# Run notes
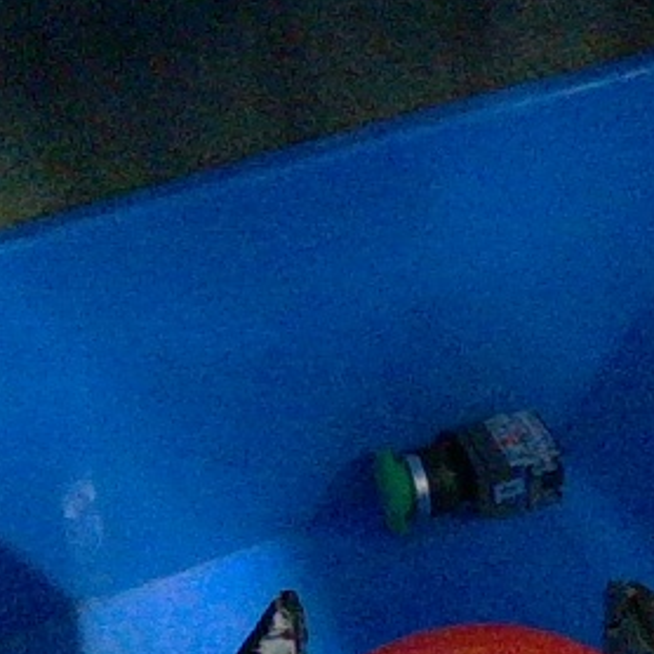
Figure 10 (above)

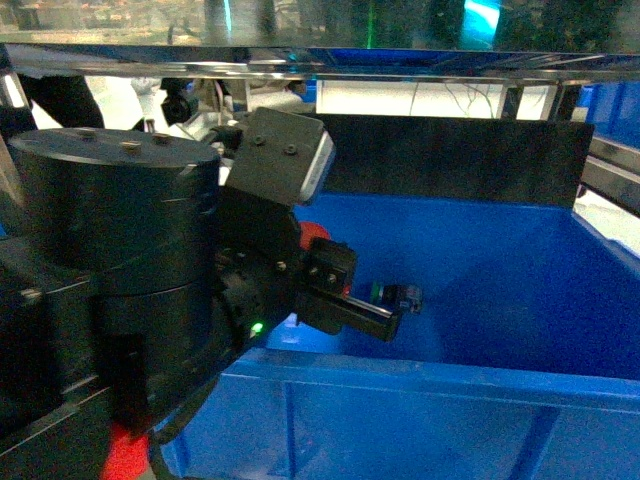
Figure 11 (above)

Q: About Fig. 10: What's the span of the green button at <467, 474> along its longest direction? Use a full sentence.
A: In the real world, the longest dimension of the green button at <467, 474> is about 7.4 cm.
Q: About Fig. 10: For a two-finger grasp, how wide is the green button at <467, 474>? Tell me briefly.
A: In reality, the green button at <467, 474> is 3.7 cm wide.
